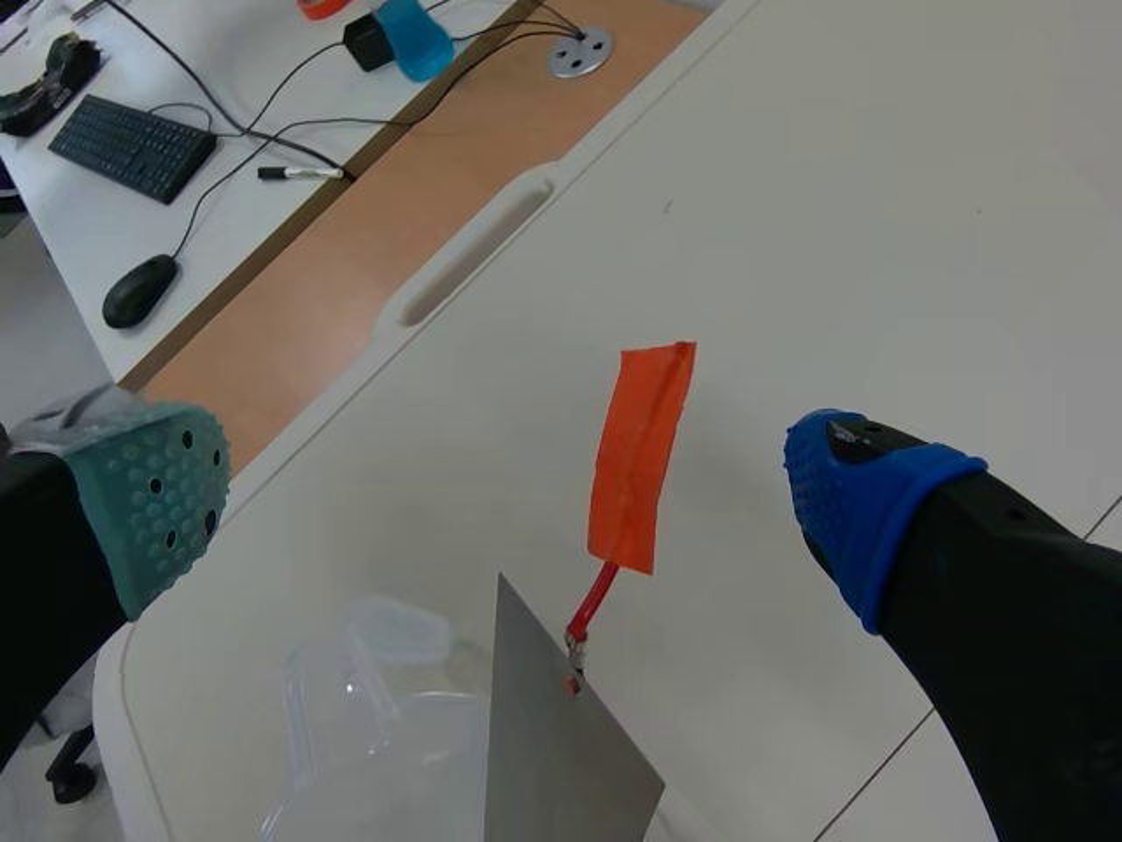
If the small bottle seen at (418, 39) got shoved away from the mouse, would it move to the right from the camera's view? yes
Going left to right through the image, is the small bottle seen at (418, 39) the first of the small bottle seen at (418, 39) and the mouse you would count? no
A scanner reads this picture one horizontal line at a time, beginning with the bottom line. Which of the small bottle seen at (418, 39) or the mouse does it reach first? the mouse
